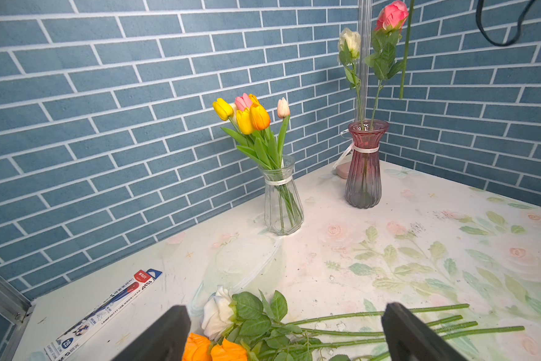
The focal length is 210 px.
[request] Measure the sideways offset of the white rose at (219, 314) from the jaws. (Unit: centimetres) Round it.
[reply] Left: 10 centimetres.
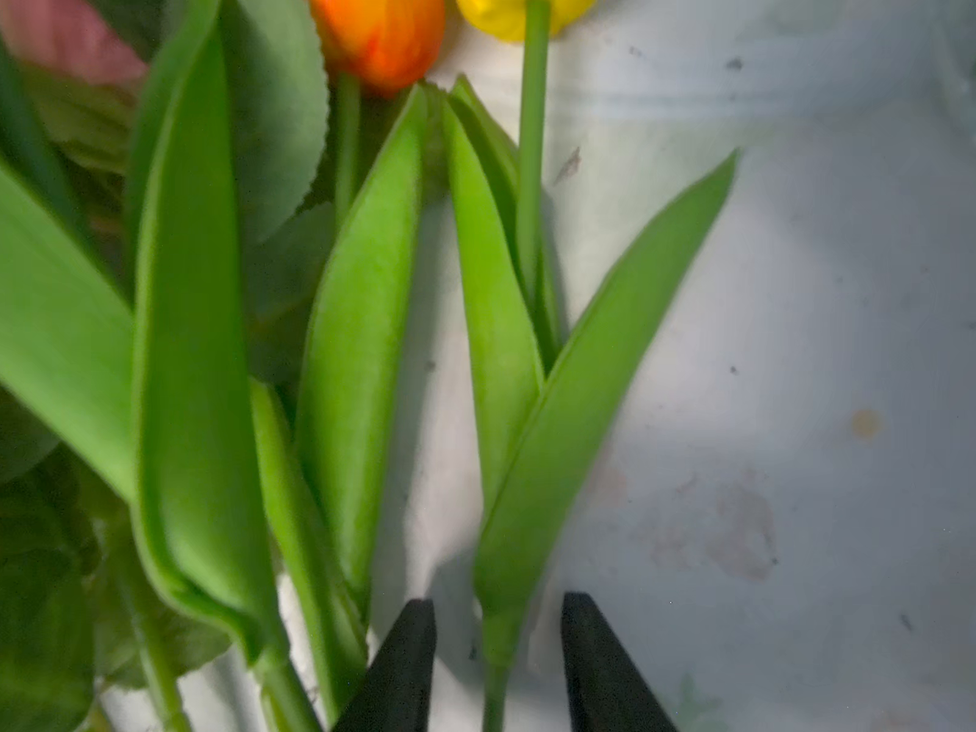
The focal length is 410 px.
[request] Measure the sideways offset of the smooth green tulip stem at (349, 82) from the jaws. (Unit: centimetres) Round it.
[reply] Left: 3 centimetres.
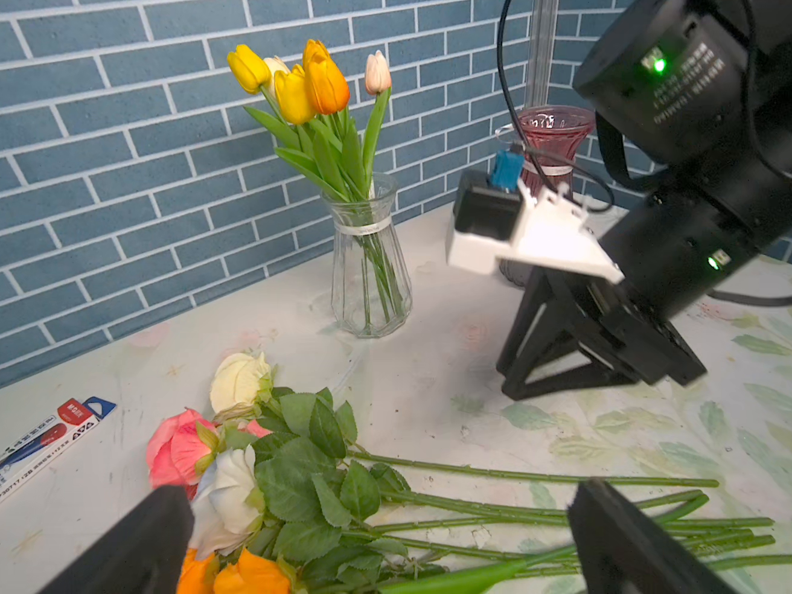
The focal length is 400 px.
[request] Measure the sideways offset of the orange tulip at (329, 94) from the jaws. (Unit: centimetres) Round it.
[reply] Left: 4 centimetres.
